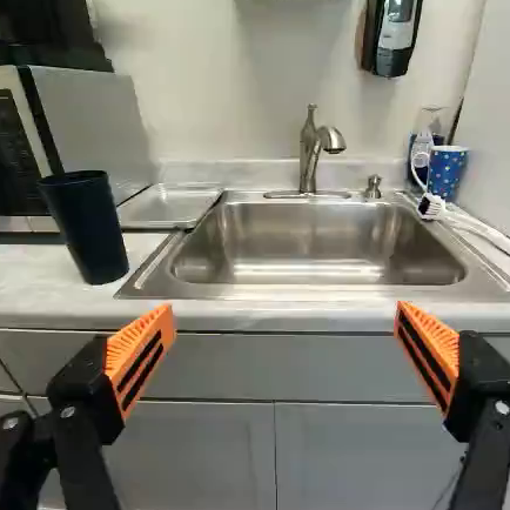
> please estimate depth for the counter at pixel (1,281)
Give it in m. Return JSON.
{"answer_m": 0.465}
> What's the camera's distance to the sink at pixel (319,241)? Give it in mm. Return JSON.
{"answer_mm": 840}
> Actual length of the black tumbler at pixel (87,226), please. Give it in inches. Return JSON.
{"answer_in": 7.2}
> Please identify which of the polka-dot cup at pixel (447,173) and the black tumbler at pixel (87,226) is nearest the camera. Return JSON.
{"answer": "black tumbler"}
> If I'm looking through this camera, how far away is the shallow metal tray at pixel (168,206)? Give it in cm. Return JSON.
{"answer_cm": 78.8}
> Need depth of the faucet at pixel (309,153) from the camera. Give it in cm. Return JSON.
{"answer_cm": 76.8}
